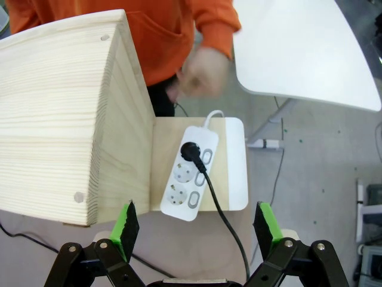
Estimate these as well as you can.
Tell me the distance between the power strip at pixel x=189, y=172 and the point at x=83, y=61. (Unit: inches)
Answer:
Approx. 10.6 inches
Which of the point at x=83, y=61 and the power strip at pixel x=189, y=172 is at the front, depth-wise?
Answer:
The point at x=83, y=61
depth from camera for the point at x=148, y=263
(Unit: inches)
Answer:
Approx. 16.9 inches
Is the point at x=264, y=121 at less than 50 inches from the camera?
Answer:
Nope
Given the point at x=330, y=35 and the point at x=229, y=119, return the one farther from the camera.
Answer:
The point at x=330, y=35
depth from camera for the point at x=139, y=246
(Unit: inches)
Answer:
Approx. 17.3 inches
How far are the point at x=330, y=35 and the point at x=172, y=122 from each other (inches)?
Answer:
Approx. 28.8 inches
